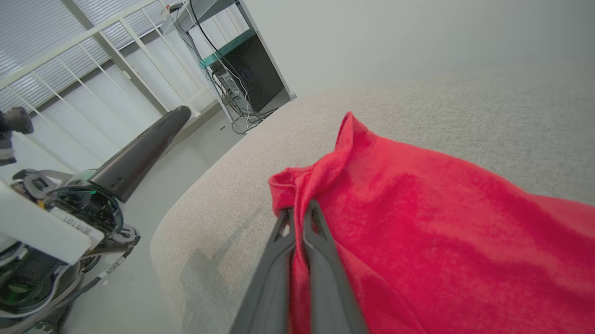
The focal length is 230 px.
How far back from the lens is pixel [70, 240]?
12.3 centimetres
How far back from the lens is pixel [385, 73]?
70.0 centimetres
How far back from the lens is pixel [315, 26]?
74.4 centimetres
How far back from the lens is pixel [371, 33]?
64.3 centimetres
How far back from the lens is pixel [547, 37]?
41.3 centimetres
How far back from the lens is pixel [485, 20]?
46.3 centimetres
